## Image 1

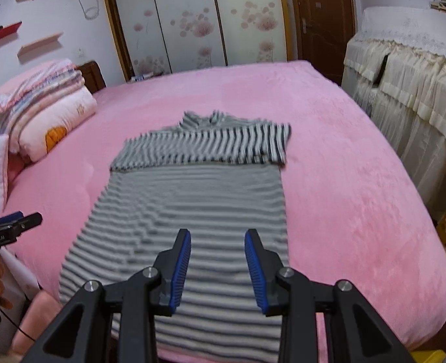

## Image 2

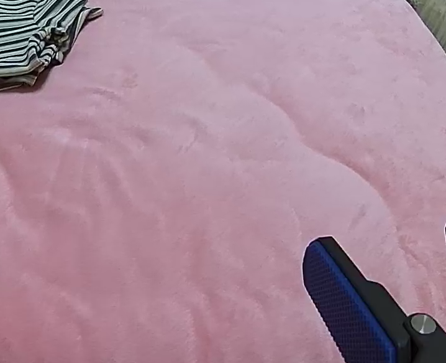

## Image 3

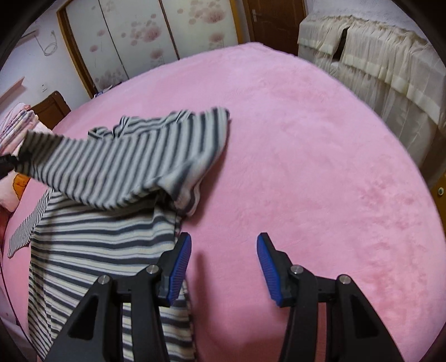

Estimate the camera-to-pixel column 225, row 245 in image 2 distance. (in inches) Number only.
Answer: 14.8
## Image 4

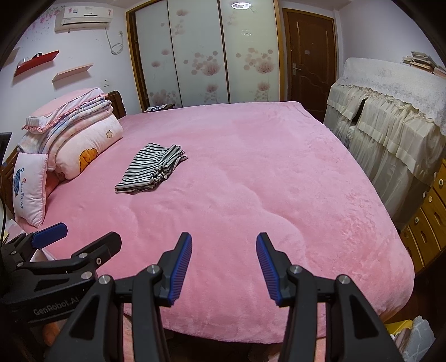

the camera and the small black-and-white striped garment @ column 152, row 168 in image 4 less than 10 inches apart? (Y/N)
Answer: N
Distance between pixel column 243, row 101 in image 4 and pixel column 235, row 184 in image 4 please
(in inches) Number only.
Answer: 78.1
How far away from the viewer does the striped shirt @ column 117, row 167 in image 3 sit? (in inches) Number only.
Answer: 8.3
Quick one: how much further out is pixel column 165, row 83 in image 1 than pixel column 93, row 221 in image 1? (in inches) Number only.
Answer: 37.6
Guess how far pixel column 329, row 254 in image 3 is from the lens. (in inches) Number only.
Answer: 4.5
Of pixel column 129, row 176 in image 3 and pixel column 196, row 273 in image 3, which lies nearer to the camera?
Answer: pixel column 196, row 273 in image 3
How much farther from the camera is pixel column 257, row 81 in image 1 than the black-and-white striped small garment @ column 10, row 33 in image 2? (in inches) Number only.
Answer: 19.4
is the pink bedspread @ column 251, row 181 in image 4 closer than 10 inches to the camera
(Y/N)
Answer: N
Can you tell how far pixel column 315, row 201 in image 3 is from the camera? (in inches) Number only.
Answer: 5.7
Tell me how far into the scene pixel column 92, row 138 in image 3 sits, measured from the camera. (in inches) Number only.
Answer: 11.8
